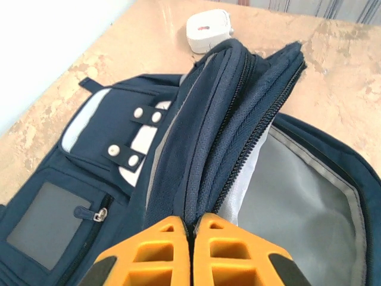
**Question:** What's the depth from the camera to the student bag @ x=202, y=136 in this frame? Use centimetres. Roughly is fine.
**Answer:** Somewhere near 10 cm.

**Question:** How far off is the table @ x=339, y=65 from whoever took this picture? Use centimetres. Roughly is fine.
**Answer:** 44 cm or so.

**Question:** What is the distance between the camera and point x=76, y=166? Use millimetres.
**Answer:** 301 mm or so.

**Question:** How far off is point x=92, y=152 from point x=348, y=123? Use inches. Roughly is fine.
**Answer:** Roughly 16 in.

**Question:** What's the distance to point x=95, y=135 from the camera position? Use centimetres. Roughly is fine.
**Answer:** It's about 31 cm away.

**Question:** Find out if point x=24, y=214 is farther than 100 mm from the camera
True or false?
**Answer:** True.

